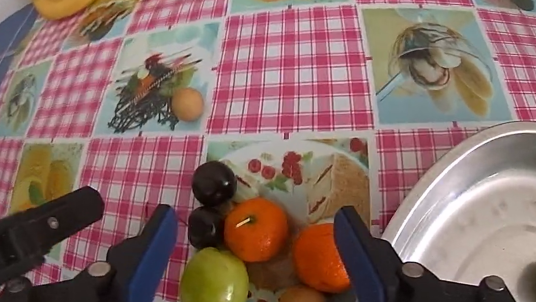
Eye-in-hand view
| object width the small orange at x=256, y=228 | 4 cm |
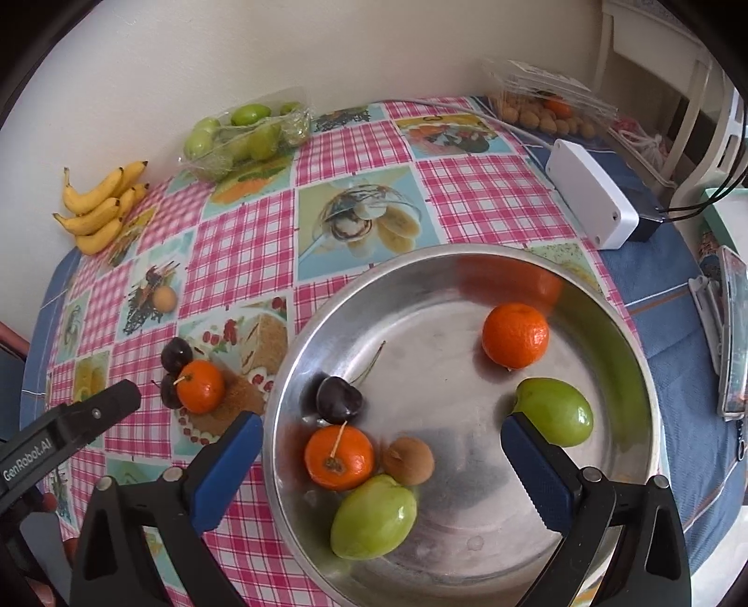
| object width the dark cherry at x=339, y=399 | 3 cm |
